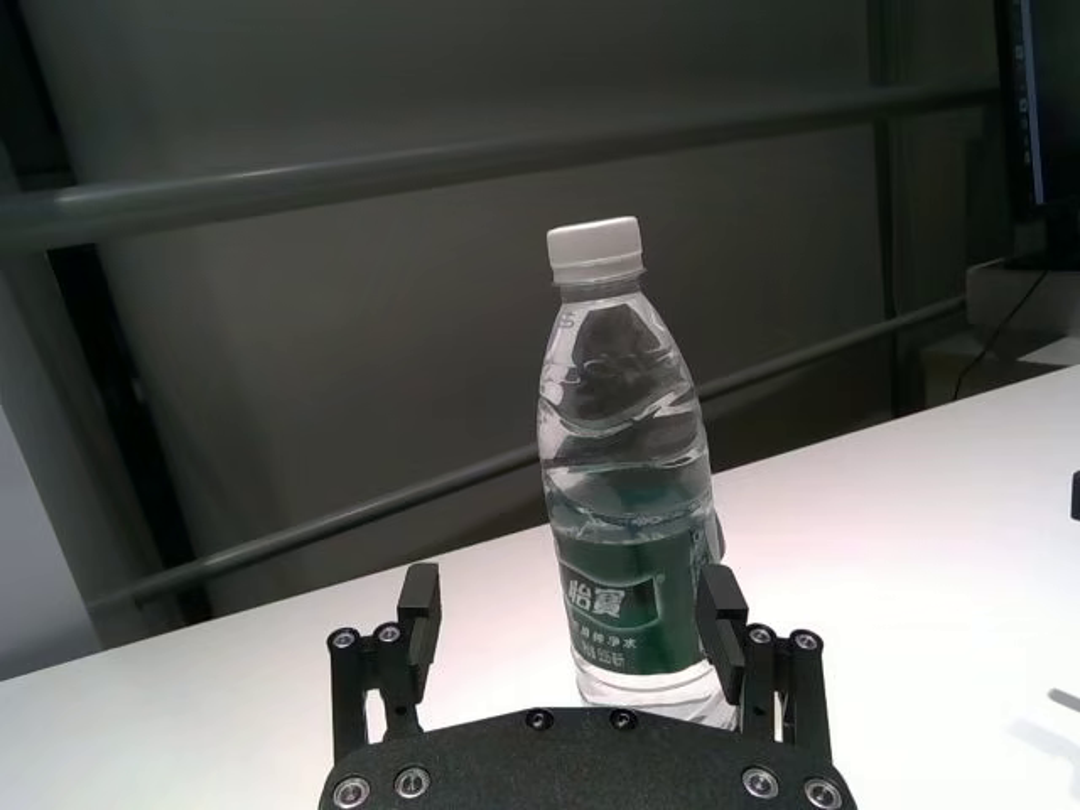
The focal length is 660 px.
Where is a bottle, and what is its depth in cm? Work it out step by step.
Position in the image: (628, 522)
Edges: (586, 225), (663, 702)
Apparent size = √((663 - 586)² + (702 - 225)²) = 483 px
Actual size ≈ 16.9 cm
Depth = focal length × actual size / apparent size = 660 × 16.9 / 483 = 23.1 cm
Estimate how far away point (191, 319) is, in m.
0.743
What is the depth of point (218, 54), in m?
0.715
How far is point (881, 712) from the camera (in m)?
0.281
